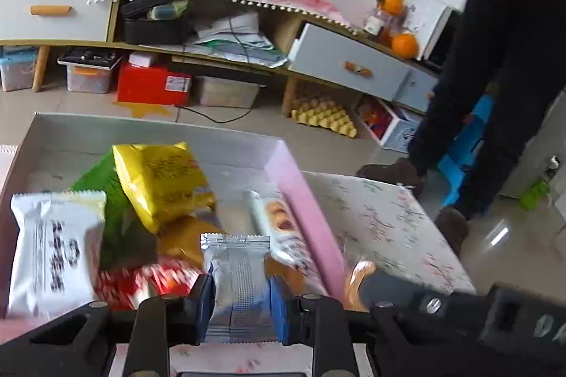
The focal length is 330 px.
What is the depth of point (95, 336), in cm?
7.4
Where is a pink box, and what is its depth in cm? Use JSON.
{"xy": [59, 146], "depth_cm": 25.2}
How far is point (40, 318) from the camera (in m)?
0.137
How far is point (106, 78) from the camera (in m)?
0.859
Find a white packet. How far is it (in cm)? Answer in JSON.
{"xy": [57, 254], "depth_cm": 15.2}
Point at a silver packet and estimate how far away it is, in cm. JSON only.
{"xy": [241, 318], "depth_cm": 12.9}
